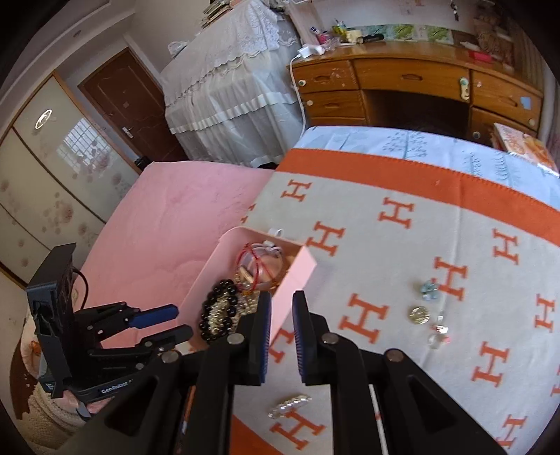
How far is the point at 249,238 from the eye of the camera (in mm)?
311

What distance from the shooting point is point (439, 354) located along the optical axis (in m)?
0.15

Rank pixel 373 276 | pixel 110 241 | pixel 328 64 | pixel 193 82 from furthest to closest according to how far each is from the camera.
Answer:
pixel 193 82
pixel 110 241
pixel 328 64
pixel 373 276

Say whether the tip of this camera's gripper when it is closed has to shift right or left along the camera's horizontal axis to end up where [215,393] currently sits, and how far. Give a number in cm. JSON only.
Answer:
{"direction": "left", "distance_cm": 2.1}

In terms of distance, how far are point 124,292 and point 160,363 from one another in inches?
35.95

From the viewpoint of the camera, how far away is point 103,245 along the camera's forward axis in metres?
1.18

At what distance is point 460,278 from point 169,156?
339.2 centimetres

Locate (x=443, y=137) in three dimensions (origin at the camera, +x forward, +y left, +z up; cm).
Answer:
(28.9, -31.5, 20.1)

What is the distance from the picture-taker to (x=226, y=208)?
652 mm

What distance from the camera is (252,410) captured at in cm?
19.9

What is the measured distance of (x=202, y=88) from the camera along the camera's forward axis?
115.5 cm

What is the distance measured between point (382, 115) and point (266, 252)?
1.06 metres

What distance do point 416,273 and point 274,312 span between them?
0.554 feet

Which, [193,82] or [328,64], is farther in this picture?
[193,82]

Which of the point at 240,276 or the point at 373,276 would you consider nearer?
the point at 373,276

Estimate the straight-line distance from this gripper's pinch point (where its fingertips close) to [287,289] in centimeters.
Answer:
10.9

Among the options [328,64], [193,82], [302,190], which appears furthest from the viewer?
[193,82]

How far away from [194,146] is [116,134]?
1.44 meters

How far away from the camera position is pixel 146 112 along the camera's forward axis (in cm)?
217.7

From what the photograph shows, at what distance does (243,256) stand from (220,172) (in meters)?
0.61

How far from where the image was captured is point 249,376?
6.7 cm

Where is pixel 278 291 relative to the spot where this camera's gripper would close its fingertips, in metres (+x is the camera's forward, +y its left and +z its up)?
(0.094, 0.004, -0.017)

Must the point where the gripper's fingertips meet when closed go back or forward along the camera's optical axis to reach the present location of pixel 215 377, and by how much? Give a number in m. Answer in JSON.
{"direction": "back", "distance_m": 0.072}

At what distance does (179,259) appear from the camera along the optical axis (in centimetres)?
63.3

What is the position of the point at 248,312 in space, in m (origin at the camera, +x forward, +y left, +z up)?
(0.262, 0.042, -0.091)

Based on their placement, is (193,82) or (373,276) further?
(193,82)

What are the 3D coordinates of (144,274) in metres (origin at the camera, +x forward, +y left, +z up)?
(0.696, 0.525, -0.129)
